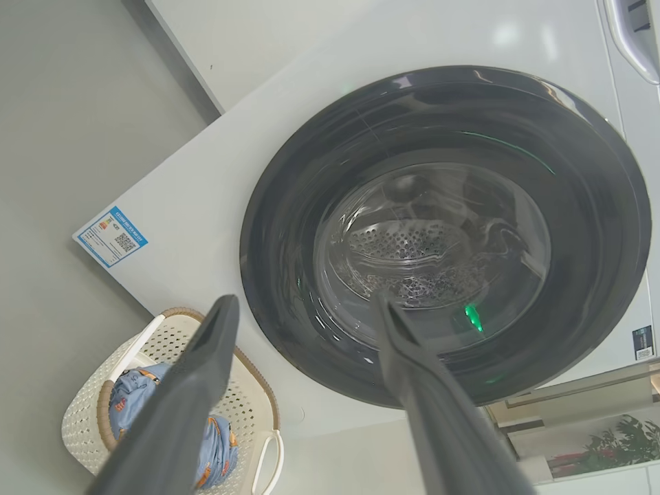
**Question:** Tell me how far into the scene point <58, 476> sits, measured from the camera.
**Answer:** 36.2 centimetres.

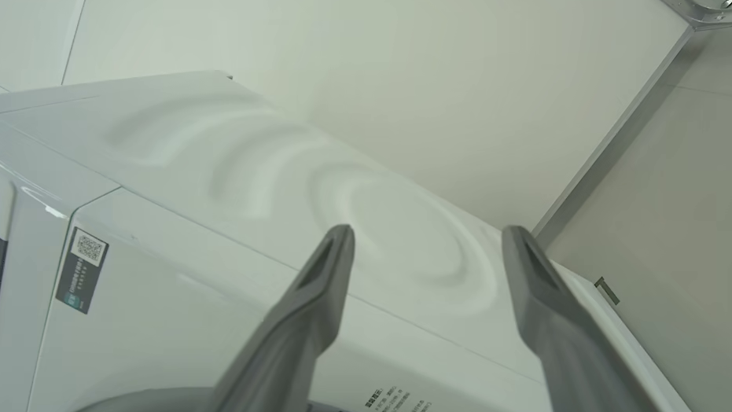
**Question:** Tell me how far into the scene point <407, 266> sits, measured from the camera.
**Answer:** 41.8 centimetres.

